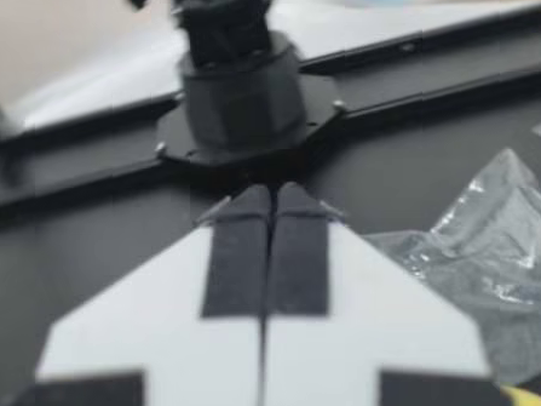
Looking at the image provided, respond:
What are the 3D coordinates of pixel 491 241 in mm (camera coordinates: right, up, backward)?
(151, -27, -529)

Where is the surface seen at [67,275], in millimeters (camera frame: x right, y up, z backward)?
(-186, -67, -705)

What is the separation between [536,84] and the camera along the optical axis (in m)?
0.82

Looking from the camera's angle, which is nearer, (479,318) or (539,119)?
(479,318)

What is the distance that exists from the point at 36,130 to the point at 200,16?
0.34 m

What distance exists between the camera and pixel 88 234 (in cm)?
76.4

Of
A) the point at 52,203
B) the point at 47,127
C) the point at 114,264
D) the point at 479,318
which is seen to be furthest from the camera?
the point at 47,127

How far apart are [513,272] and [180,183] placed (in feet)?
1.30

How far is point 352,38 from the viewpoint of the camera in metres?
1.07

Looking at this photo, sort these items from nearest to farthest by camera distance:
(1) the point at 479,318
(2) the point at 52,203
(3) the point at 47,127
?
(1) the point at 479,318 < (2) the point at 52,203 < (3) the point at 47,127

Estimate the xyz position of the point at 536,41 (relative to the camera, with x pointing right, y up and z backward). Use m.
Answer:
(0.320, 0.194, -0.933)

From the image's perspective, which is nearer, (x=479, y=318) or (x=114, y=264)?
(x=479, y=318)

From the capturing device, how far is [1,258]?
30.07 inches

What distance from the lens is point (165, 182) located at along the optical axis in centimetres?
82.4

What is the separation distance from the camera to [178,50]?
1.12 m

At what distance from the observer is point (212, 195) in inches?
30.54

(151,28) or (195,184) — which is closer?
(195,184)

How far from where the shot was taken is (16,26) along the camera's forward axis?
102.1 cm

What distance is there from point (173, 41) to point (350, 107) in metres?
0.35

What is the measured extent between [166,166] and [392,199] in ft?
0.87

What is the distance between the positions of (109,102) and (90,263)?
1.351 feet

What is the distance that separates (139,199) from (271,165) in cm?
14.3

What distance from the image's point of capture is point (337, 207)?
0.70m
